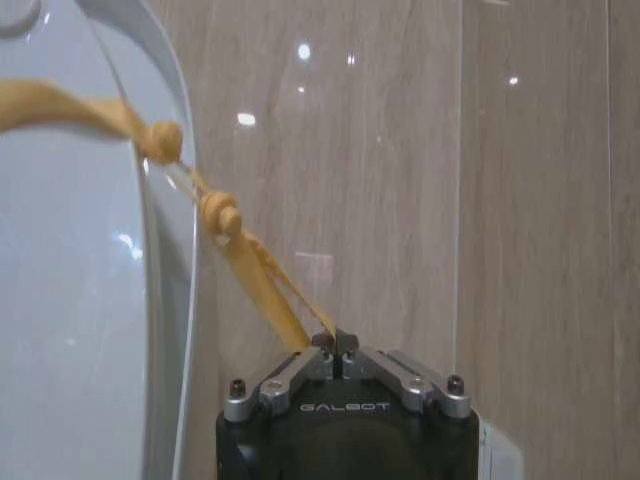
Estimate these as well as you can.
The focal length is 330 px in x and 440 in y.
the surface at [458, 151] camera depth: 460 millimeters
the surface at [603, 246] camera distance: 244 millimeters
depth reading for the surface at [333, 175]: 449 millimeters
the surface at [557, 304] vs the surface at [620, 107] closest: the surface at [620, 107]
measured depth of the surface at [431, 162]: 457 millimeters
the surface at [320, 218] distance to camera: 437 millimeters
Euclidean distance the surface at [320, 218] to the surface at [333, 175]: 50 millimeters
